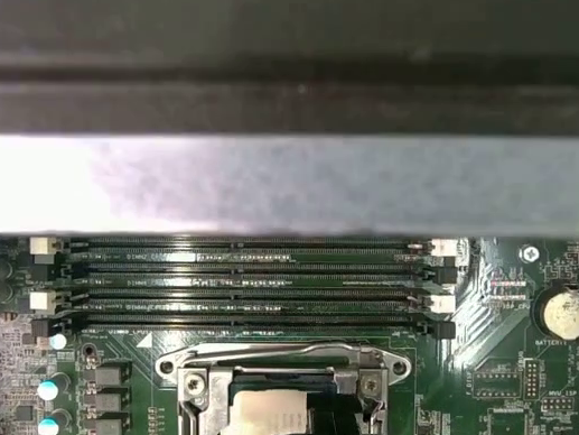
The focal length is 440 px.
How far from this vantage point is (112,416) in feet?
0.582

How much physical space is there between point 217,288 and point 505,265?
0.118m

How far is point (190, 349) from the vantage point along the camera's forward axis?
0.180m

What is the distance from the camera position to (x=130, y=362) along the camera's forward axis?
0.595 ft

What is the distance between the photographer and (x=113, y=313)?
0.181m

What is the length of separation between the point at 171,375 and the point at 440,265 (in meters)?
0.116

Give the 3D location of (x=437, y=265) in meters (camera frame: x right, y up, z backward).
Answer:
(0.056, -0.018, -0.165)

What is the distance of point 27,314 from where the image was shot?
0.602ft

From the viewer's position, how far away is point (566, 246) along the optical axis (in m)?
0.177

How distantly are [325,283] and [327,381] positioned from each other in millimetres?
39

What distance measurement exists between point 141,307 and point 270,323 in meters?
0.053

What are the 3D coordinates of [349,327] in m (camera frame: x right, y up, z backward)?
(0.025, -0.045, -0.177)

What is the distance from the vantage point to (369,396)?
17.2 cm

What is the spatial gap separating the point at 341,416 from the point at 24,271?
14.1 cm

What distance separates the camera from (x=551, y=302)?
0.171m

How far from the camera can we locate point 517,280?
17.7 cm

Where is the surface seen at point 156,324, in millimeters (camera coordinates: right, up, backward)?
(-55, -44, -181)

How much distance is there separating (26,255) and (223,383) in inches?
3.82
